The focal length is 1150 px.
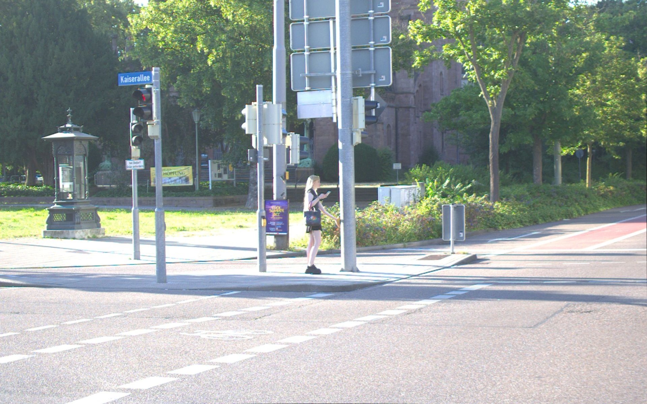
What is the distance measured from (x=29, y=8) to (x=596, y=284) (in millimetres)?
59307

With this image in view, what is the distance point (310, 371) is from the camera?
9.52 m

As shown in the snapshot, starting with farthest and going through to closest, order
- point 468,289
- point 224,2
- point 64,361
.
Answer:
point 224,2, point 468,289, point 64,361

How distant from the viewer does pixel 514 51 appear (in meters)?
44.6

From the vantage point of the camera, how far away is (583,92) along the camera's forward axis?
57617 mm

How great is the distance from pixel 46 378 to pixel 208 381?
1.31m

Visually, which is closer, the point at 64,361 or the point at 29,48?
the point at 64,361

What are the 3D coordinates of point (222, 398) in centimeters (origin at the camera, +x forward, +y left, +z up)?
(831, 71, -143)

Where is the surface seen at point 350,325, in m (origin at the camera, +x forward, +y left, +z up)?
(12.85, -0.32, -1.41)

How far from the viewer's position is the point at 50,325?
12920mm

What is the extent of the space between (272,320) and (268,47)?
132 feet

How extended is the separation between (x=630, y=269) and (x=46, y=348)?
41.5ft

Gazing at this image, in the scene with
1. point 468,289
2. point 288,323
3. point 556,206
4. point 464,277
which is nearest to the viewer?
point 288,323

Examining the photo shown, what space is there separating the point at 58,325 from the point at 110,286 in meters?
5.68

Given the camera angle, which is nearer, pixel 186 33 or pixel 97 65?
pixel 186 33

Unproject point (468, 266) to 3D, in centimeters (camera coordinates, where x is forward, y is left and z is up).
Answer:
(2259, -289, -134)

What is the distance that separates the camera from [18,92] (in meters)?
61.8

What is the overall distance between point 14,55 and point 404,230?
1437 inches

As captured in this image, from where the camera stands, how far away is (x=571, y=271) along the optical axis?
2065cm

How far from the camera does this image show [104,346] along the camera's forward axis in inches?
438

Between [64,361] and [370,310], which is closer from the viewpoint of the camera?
[64,361]

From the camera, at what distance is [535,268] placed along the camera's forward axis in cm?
2175

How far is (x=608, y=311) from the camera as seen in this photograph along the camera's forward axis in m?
14.0
